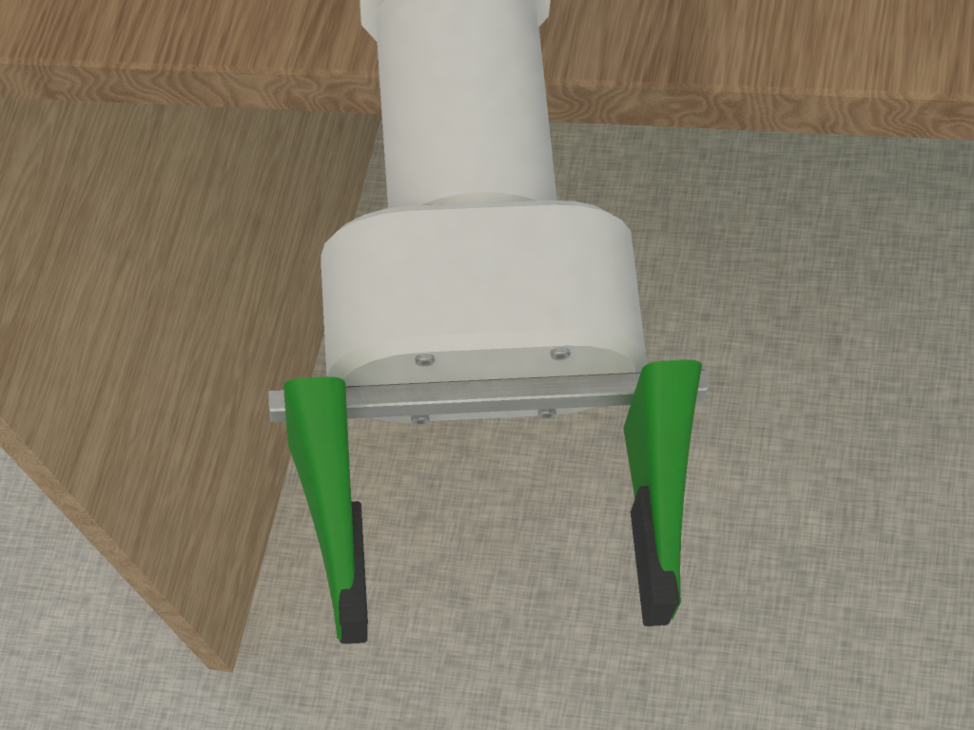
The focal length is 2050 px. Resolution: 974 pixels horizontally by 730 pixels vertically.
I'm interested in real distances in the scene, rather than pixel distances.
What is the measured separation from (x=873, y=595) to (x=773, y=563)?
77 mm

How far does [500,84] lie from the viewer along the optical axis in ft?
1.779

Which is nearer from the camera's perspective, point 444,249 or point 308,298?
point 444,249

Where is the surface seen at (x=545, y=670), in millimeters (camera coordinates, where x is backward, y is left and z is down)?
(-1513, -43, 226)

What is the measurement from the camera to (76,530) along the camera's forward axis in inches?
65.21

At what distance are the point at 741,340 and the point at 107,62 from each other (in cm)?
84.3

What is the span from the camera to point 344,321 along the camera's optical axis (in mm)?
516

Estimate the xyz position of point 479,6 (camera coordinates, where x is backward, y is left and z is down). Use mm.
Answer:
(-551, 2, -97)

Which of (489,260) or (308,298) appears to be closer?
(489,260)

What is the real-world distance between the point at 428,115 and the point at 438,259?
46 mm

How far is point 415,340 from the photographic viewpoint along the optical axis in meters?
0.506

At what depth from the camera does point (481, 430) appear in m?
1.622

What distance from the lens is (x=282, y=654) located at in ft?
5.133

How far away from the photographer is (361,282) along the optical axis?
0.516 meters

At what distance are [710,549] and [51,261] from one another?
0.556 metres

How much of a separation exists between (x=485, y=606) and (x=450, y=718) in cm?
9.0

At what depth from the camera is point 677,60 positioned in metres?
0.793

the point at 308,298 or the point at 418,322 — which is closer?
the point at 418,322

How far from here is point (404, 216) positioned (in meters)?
0.520

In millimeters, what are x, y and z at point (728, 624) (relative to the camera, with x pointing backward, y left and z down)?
(-1500, -177, 191)

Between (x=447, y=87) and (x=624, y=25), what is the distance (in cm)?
28.1
